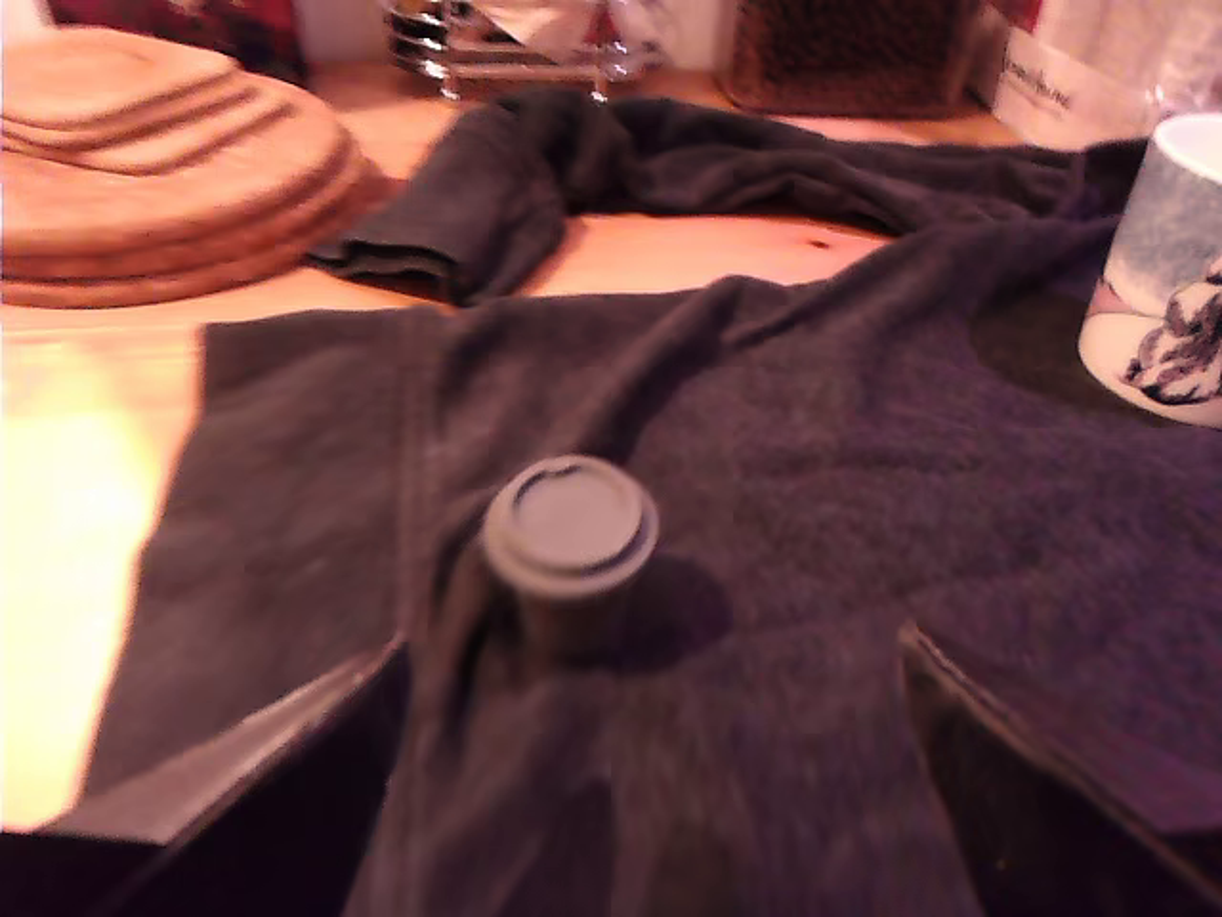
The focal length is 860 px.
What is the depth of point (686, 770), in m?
0.18
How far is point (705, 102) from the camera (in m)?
0.53
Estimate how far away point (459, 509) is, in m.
0.23
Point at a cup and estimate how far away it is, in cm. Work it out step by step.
Location: (1152, 329)
Endpoints: (1150, 142), (1150, 409)
Apparent size = 409 - 142 = 267 px
Actual size ≈ 8.8 cm
Depth = focal length × actual size / apparent size = 860 × 8.8 / 267 = 28.3 cm
